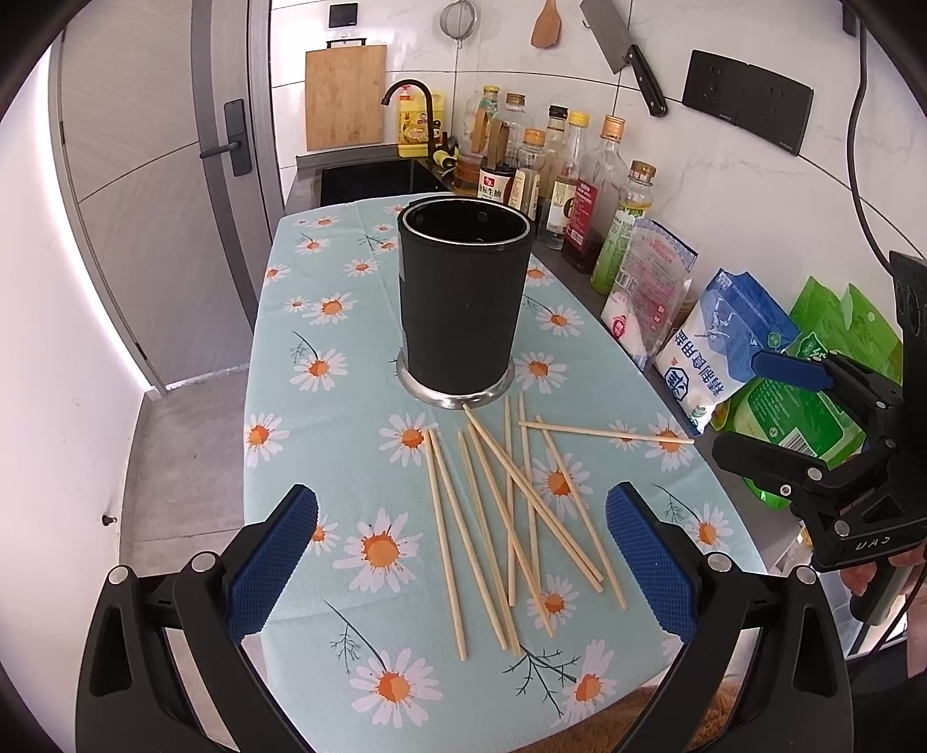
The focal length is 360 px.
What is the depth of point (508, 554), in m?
0.245
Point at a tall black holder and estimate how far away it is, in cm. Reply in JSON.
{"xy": [464, 252], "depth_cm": 22.6}
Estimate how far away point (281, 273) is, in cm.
47.8
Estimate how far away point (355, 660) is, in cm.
18.5
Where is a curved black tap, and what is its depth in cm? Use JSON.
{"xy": [407, 82], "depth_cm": 71.2}
